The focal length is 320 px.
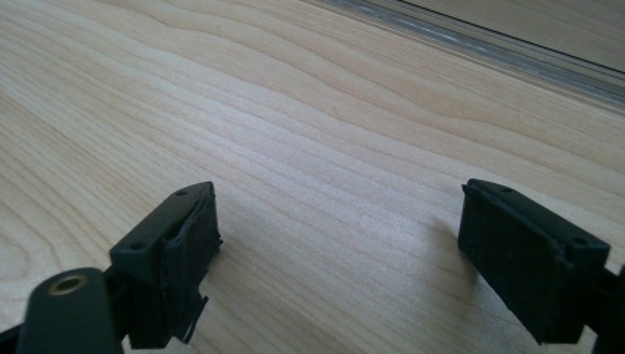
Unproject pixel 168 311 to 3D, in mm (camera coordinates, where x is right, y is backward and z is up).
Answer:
(-28, -63, -27)

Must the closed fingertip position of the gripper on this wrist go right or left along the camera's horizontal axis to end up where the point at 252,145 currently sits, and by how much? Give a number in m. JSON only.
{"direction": "left", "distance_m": 0.031}

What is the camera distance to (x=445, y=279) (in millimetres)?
97

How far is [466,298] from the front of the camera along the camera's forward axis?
0.094 m

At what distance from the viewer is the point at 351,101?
131 millimetres

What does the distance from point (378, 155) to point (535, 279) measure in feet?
0.214

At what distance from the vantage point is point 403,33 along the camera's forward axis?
152 mm

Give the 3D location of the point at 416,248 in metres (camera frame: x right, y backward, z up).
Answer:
(0.033, -0.102, -0.023)

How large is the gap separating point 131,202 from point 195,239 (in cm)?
5.1

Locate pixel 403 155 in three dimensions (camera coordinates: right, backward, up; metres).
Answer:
(0.034, -0.119, 0.008)

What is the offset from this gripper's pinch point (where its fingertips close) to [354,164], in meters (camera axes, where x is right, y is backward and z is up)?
(0.007, -0.004, 0.011)

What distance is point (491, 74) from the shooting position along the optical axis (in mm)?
139

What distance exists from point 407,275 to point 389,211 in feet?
0.069

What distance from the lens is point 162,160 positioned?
118mm

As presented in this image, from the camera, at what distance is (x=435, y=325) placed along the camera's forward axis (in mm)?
91

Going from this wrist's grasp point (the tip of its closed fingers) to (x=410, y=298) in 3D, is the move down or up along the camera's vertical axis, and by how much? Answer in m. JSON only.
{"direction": "down", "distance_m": 0.029}

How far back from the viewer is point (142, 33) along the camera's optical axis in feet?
0.501

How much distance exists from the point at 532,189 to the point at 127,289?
12.5 centimetres

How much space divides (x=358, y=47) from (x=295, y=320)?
0.118 meters

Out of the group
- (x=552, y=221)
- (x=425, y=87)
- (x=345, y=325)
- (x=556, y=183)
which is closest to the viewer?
(x=552, y=221)

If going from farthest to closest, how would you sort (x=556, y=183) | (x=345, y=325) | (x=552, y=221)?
(x=556, y=183) → (x=345, y=325) → (x=552, y=221)

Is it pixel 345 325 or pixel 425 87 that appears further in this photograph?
pixel 425 87

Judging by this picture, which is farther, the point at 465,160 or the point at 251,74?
the point at 251,74

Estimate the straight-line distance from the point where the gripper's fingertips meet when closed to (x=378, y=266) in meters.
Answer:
0.028

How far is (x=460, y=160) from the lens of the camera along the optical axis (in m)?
0.118

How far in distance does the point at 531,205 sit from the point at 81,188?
0.136 metres

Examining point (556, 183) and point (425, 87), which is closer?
point (556, 183)
